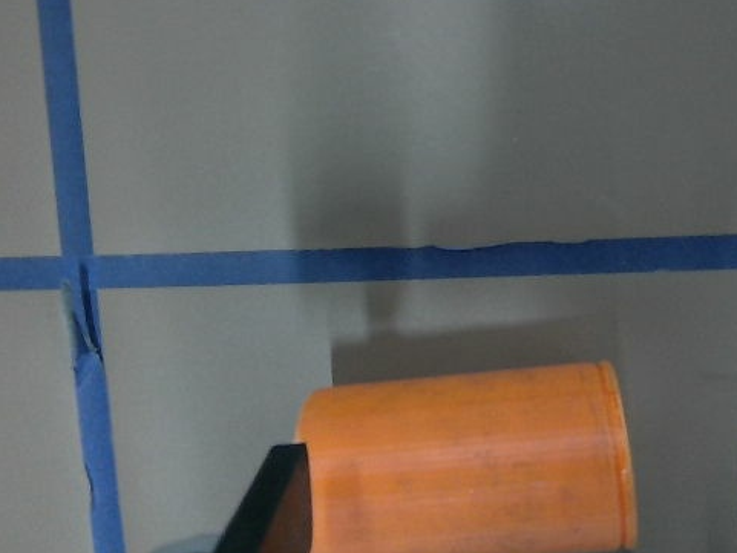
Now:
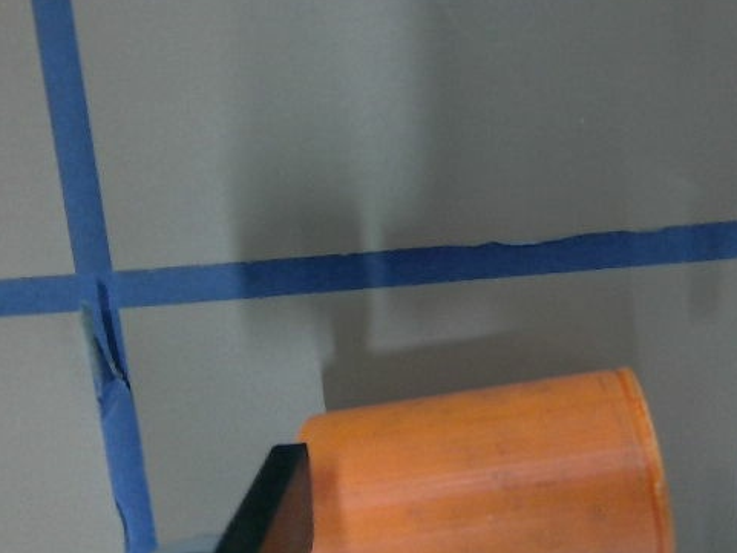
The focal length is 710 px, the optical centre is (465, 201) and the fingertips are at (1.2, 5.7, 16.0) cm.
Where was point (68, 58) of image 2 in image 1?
[67, 65]
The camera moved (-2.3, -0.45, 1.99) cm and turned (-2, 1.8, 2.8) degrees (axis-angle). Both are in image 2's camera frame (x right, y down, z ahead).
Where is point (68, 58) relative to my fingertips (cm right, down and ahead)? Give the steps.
Same point in image 1: (67, 65)
Lens distortion: small
Without the rotation = (67, 65) rotated by (2, -1.8, -2.8) degrees = (27, 57)
Parallax in x = 27 - 68 = -41 px
Pixels from centre = 27 - 465 = -438 px
Depth = (focal length * move right - pixels from centre * move ahead) / parallax = (710 * (-2.3) - (-438) * 1.99) / (-41) = (-1633 - (-871.62)) / (-41) = -761.38 / (-41) = 18.6 cm
Right of the camera = (x - centre x) * depth / focal length = (68 - 465) * 18.6 / 710 = -10.4 cm
Down from the camera = (y - centre y) * depth / focal length = (58 - 201) * 18.6 / 710 = -3.7 cm
Offset = (right, down, depth) - fingertips = (-10.4, -3.7, 18.6) - (1.2, 5.7, 16.0) = (-11.6, -9.4, 2.6) cm
Would the fingertips close on that exact spot? no
